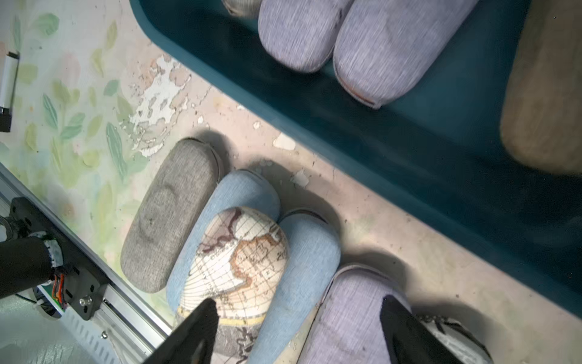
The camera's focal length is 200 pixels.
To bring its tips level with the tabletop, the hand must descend 9.4 centimeters.
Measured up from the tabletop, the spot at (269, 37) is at 3.6 centimeters.
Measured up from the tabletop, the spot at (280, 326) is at 2.9 centimeters.
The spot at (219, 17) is 2.0 centimeters above the tabletop.
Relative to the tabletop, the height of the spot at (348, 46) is 4.2 centimeters.
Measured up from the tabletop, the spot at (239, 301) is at 6.7 centimeters.
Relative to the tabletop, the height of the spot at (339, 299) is 2.9 centimeters.
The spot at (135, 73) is 0.0 centimeters above the tabletop.
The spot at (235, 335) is 6.7 centimeters above the tabletop.
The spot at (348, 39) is 4.2 centimeters above the tabletop.
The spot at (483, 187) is 0.0 centimeters above the tabletop.
